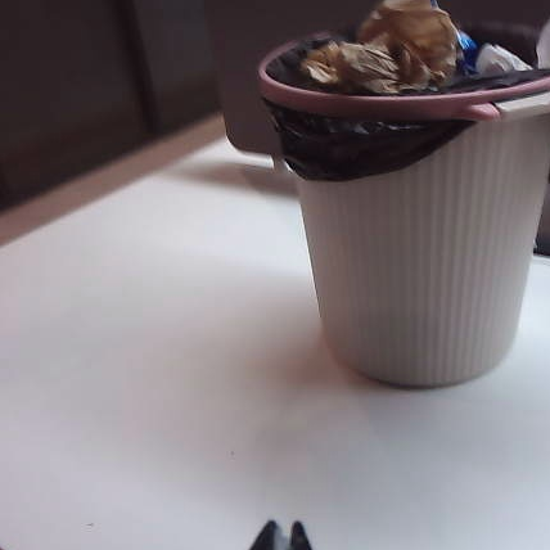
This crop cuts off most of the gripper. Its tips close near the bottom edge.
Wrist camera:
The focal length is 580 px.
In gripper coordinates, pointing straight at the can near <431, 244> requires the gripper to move down.
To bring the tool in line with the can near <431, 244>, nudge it right.
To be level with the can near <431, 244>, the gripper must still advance 12.6 in.
